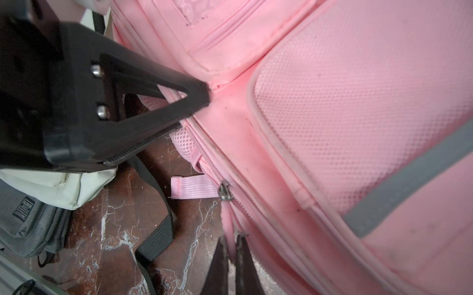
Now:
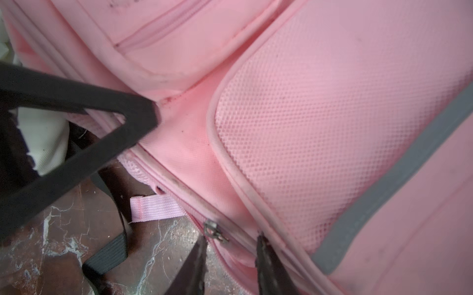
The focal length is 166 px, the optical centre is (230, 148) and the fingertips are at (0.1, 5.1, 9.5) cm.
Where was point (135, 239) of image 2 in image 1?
[179, 224]
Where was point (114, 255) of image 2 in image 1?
[162, 238]
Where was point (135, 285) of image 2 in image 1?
[181, 268]
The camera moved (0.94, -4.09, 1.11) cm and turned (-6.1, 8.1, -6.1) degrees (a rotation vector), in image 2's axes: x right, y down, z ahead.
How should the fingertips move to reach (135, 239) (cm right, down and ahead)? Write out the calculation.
In image 1: (179, 224)
Lens distortion: small
With the camera's turn undone = (179, 224) rotated by (6.1, -8.1, 6.1) degrees = (148, 200)
Parallax in y = 200 - 239 = -39 px
Pixels from centre = 200 - 148 = 52 px
Depth = (focal length · move down - pixels from centre · move ahead) / parallax = (166 · (-4.09) - 52 · 1.11) / (-39) = (-678.94 - 57.72) / (-39) = -736.66 / (-39) = 18.9 cm
Right of the camera ≈ -10.8 cm
Down from the camera ≈ 9.7 cm
From the fingertips = (right, down, depth) - fingertips = (-10.8, 9.7, 18.9) - (0.1, 5.1, 9.5) = (-10.9, 4.6, 9.4) cm
Between the fingers? no
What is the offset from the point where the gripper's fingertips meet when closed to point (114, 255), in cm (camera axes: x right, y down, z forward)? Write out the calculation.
In image 1: (162, 238)
Lens distortion: small
With the camera's turn undone = (162, 238) rotated by (6.1, -8.1, 6.1) degrees = (128, 213)
Parallax in y = 213 - 255 = -42 px
Pixels from centre = 213 - 148 = 65 px
Depth = (focal length · move down - pixels from centre · move ahead) / parallax = (166 · (-4.09) - 65 · 1.11) / (-42) = (-678.94 - 72.15) / (-42) = -751.09 / (-42) = 17.9 cm
Right of the camera ≈ -12.6 cm
Down from the camera ≈ 10.7 cm
From the fingertips = (right, down, depth) - fingertips = (-12.6, 10.7, 17.9) - (0.1, 5.1, 9.5) = (-12.7, 5.6, 8.4) cm
Between the fingers? no
